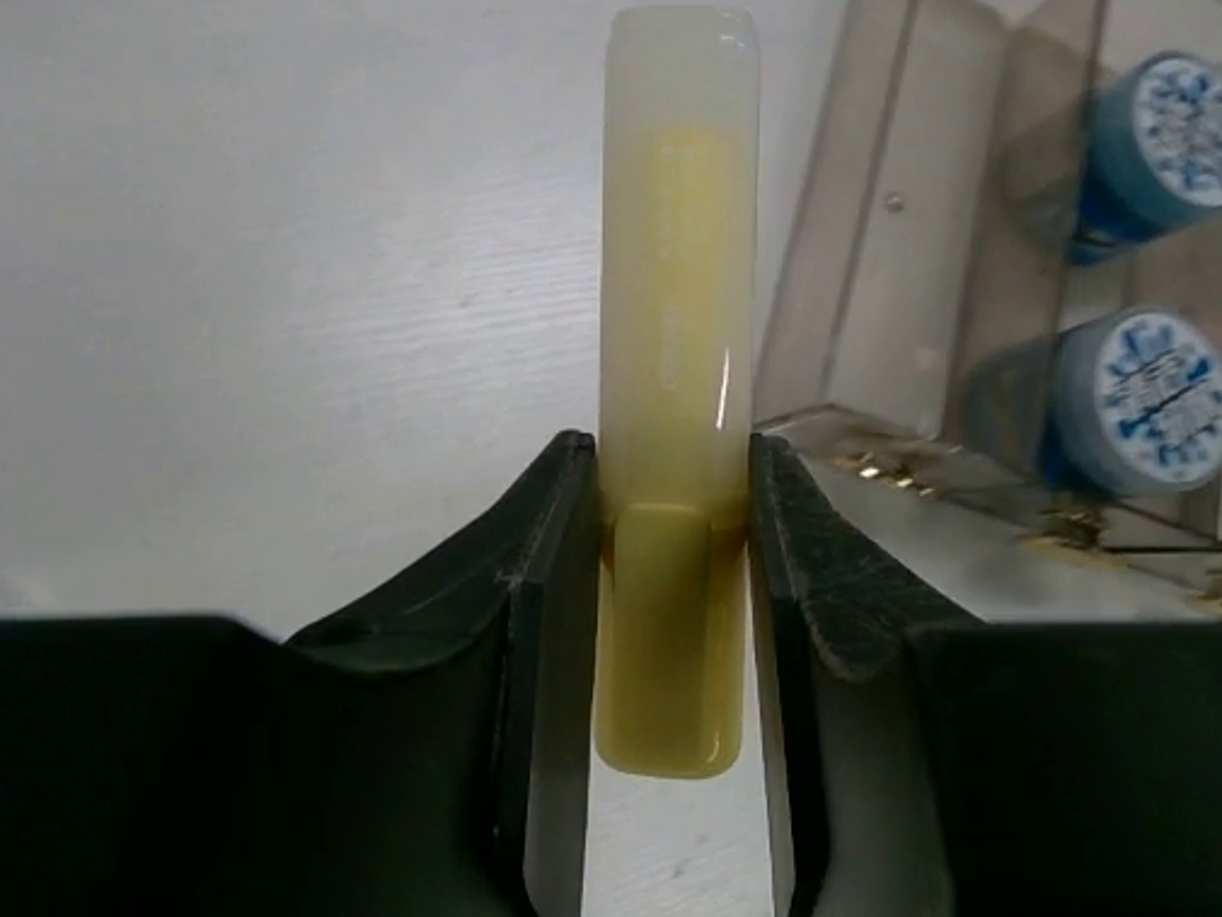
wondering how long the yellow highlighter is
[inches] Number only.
4.5
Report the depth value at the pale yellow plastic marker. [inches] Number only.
5.5
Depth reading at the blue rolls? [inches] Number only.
13.4
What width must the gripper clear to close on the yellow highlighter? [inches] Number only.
0.9
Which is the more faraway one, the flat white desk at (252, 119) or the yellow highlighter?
flat white desk
